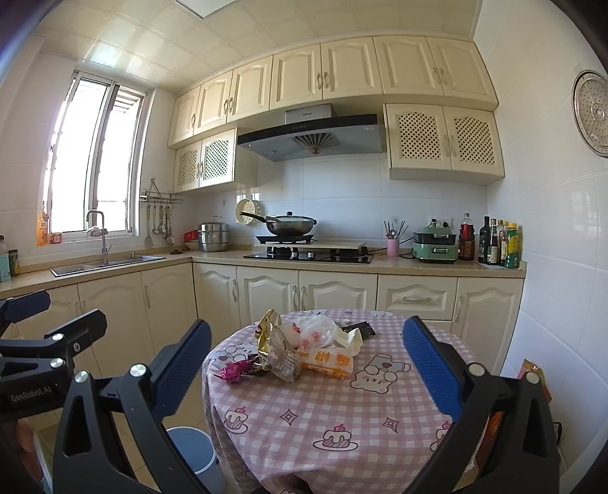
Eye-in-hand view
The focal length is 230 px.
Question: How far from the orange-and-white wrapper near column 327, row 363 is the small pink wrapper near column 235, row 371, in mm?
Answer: 162 millimeters

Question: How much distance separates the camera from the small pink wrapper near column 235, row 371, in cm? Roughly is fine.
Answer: 35 centimeters

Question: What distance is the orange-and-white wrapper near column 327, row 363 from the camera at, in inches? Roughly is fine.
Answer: 15 inches

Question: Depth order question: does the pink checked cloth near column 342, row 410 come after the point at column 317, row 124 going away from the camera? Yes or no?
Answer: no

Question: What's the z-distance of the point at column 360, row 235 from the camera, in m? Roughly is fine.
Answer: 1.68 meters

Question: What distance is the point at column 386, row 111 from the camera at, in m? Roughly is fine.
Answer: 1.22 meters

